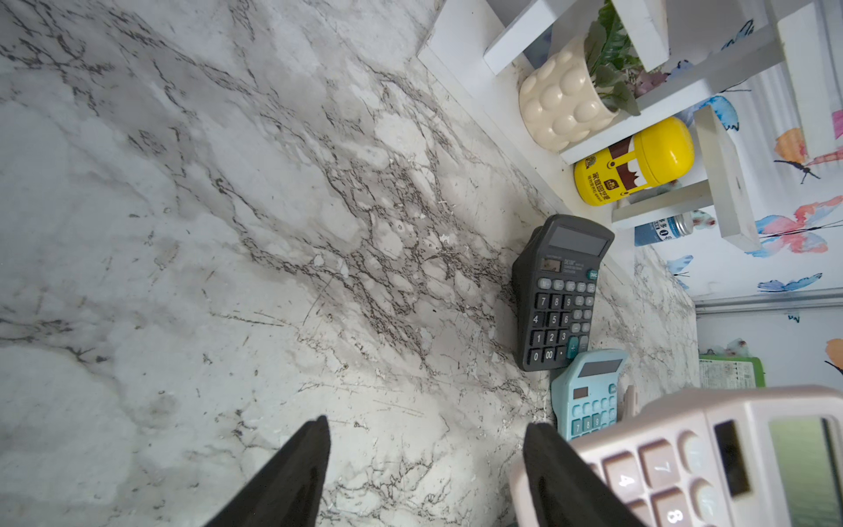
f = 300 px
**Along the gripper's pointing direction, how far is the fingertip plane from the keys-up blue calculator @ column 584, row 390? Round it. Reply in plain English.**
Roughly 18 centimeters.

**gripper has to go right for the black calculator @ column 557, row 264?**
Yes

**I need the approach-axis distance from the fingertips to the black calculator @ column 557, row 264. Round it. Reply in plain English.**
Something like 21 centimeters.

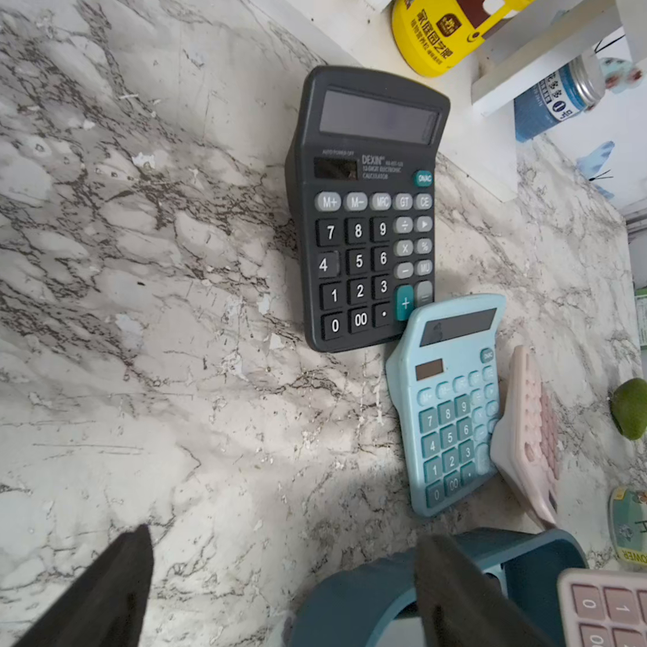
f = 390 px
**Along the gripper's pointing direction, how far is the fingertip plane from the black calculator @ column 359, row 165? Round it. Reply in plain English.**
Roughly 19 centimeters.

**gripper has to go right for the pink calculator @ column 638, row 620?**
Yes

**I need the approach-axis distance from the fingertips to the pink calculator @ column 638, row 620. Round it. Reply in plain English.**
Something like 7 centimeters.

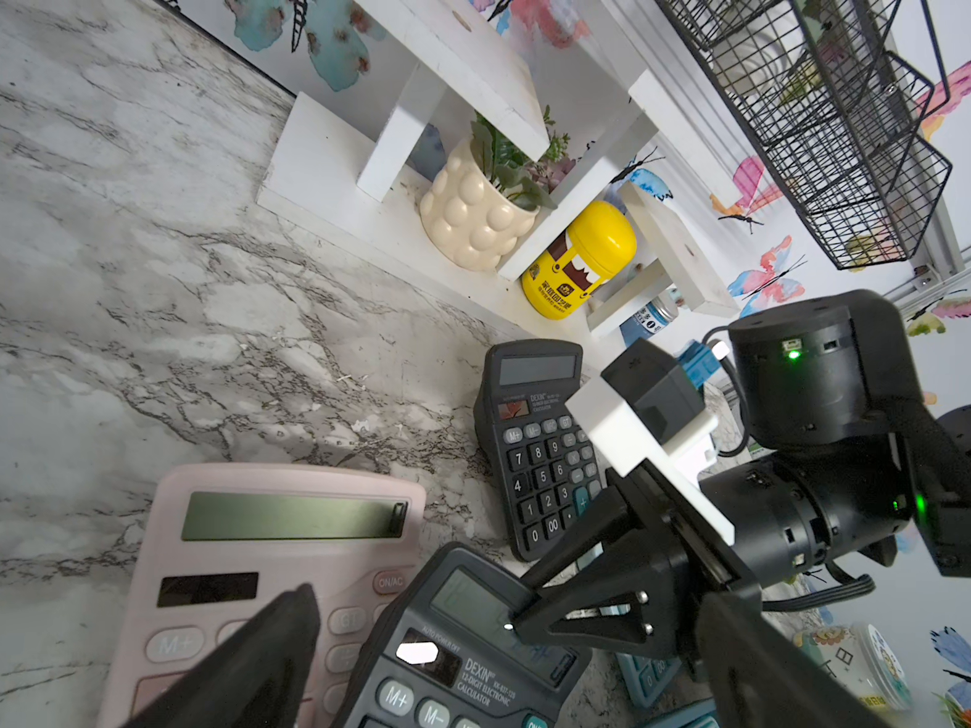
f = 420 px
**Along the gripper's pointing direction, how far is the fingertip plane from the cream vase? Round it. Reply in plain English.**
Roughly 33 centimeters.

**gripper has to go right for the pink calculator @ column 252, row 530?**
No

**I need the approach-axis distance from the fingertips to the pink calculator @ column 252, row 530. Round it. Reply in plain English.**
Something like 7 centimeters.

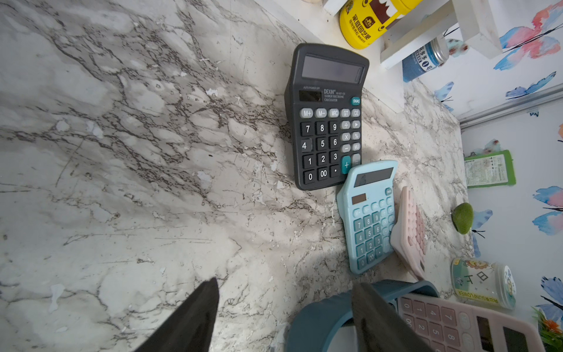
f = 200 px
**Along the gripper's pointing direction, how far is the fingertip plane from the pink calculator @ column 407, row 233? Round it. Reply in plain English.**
Roughly 17 centimeters.

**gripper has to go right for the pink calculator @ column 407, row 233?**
Yes

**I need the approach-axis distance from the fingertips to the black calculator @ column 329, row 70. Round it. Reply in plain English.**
Something like 19 centimeters.

